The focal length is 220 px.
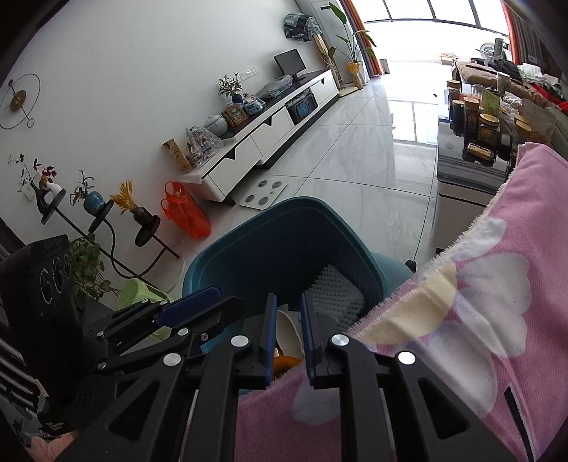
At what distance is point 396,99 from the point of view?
6.103 ft

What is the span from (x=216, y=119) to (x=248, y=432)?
178.2cm

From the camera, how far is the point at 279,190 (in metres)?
1.456

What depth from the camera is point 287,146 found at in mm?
1826

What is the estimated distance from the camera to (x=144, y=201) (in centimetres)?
132.8

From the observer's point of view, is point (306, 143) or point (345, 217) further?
point (306, 143)

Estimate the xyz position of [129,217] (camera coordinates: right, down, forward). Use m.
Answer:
(-1.078, -0.113, 1.252)

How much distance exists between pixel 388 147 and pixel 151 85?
1.789 metres

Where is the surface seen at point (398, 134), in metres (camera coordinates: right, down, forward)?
(0.886, -0.771, 1.425)

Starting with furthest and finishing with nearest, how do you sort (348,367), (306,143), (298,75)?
1. (298,75)
2. (306,143)
3. (348,367)

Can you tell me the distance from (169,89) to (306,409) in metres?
1.859

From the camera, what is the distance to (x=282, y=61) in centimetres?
183.3

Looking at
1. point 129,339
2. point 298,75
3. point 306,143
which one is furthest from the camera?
point 298,75

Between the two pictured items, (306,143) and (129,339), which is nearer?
(129,339)

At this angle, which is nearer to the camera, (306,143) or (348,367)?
(348,367)

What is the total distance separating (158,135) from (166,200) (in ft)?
1.657

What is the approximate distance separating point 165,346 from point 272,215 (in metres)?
0.204

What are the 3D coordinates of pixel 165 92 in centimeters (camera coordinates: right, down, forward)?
(-88.0, -105.2, 121.3)

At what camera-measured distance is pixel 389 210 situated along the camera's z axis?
1.021 metres

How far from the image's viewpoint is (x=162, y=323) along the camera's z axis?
134 mm

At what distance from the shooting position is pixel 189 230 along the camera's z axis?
4.670 ft

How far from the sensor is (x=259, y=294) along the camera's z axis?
1.008ft

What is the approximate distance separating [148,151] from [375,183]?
1.528 m
